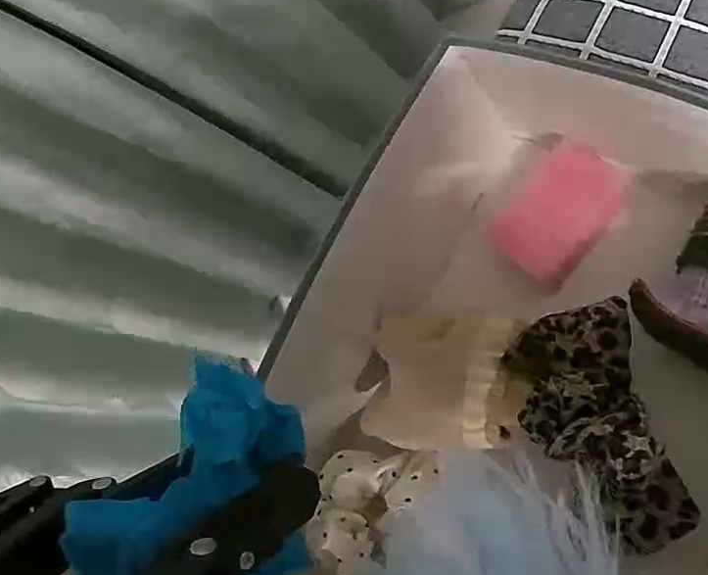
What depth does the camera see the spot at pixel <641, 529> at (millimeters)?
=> Roughly 202 mm from the viewpoint.
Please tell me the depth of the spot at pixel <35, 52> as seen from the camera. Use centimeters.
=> 55.6 cm, roughly.
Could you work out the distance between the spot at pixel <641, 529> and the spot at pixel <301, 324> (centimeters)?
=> Looks like 16.4 cm.
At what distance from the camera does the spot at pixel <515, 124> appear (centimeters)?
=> The camera is 30.4 cm from the spot at pixel <515, 124>.
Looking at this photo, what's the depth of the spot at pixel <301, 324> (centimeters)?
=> Its depth is about 25.6 cm.
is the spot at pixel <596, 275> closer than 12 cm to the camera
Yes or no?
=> no
